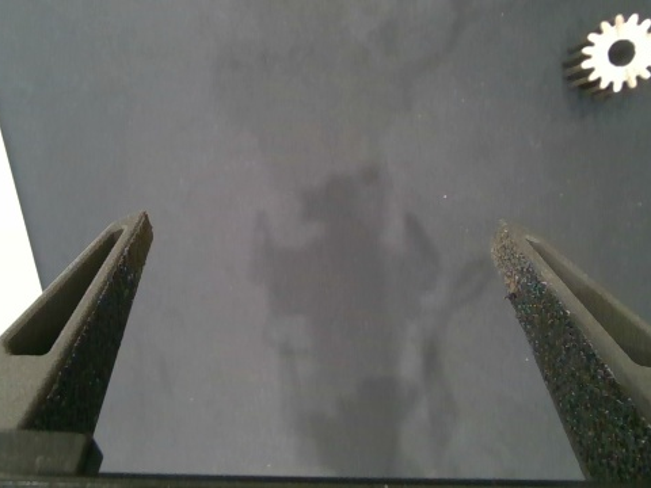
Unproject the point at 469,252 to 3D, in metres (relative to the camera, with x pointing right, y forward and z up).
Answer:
(0.101, 0.322, -0.006)

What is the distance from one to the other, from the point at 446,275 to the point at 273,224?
13.1cm

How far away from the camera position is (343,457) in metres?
0.354

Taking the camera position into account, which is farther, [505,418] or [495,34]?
[505,418]

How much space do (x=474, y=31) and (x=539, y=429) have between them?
0.288 meters

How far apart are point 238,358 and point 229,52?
23.0 cm

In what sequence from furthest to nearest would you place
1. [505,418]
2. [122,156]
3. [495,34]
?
[505,418] → [122,156] → [495,34]

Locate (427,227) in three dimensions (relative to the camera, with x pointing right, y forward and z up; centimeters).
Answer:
(7.2, 32.0, 1.2)

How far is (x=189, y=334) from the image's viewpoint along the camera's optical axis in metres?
0.343

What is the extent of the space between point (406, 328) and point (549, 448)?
0.141 metres

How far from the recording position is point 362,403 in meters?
0.346

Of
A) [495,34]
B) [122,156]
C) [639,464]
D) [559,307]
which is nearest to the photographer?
[639,464]

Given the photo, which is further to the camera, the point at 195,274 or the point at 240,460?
the point at 240,460

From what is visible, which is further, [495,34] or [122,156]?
[122,156]

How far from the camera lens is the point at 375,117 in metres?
0.309

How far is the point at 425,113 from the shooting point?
1.008 feet

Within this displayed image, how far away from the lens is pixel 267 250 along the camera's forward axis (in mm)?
328

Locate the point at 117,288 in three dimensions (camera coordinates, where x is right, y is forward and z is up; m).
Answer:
(-0.047, 0.095, -0.010)

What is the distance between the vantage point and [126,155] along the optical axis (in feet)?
1.047

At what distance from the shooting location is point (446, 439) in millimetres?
347

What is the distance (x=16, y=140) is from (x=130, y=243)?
0.300m

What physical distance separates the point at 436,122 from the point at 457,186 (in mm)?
46

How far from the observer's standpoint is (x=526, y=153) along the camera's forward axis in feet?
1.014
